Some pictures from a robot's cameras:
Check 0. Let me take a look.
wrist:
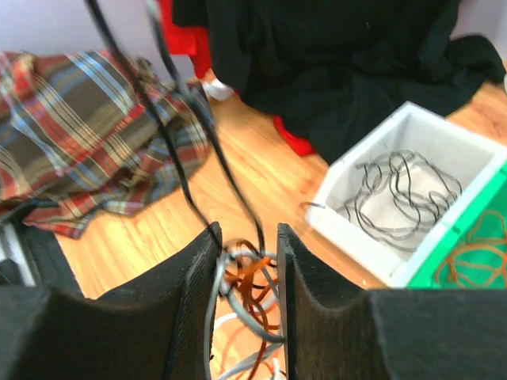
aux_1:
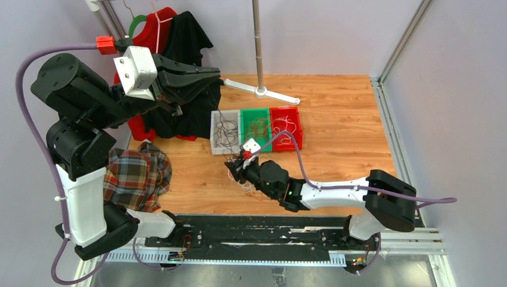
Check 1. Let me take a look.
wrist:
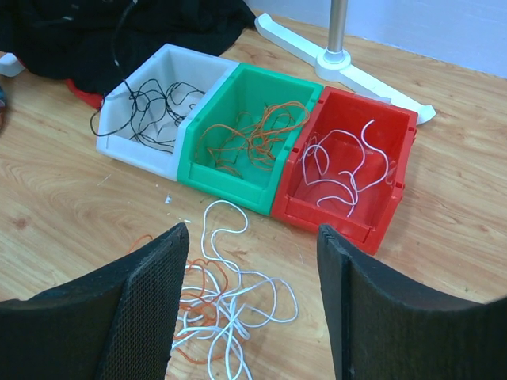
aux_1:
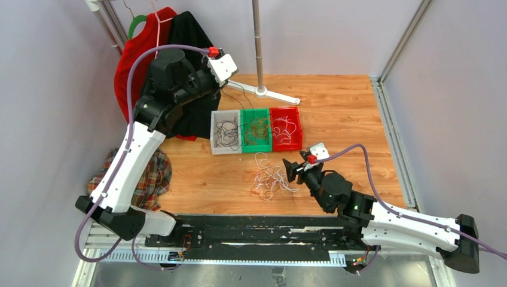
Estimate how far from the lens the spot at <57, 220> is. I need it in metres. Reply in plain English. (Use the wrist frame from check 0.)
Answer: From the lens, the spot at <57, 220> is about 0.427 m away.
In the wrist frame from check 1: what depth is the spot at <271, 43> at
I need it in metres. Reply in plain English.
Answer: The scene depth at the spot at <271, 43> is 0.632 m.
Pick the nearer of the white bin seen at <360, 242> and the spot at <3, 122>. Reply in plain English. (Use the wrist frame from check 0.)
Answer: Looking at the white bin seen at <360, 242> and the spot at <3, 122>, the camera sits closer to the white bin seen at <360, 242>.
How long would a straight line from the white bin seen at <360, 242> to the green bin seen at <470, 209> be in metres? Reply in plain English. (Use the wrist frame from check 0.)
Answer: In the real scene, the white bin seen at <360, 242> and the green bin seen at <470, 209> are separated by 0.101 m, point to point.
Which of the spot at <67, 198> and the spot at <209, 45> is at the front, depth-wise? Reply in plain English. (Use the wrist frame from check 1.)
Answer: Comparing the spot at <67, 198> and the spot at <209, 45>, the smaller distance from the camera belongs to the spot at <67, 198>.
